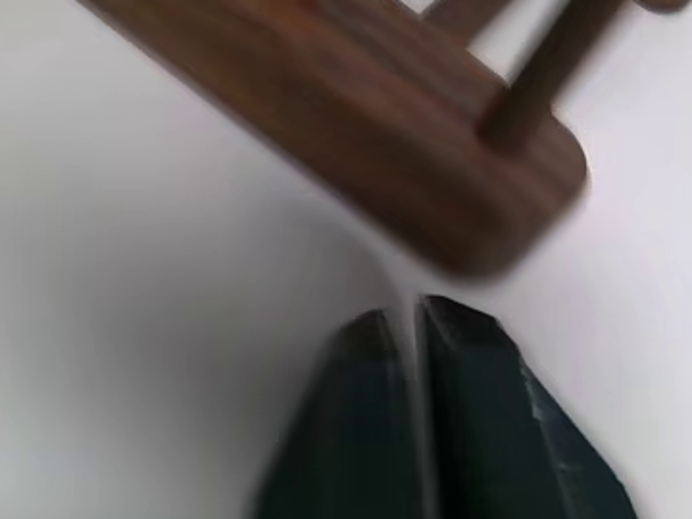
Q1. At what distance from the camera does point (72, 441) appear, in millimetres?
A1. The camera is 89 mm from point (72, 441).

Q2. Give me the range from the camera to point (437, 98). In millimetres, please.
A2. That's 116 mm.

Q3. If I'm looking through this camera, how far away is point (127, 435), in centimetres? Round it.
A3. Its depth is about 9 cm.

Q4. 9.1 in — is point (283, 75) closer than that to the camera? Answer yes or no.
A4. Yes.

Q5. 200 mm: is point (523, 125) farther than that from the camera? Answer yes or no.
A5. No.

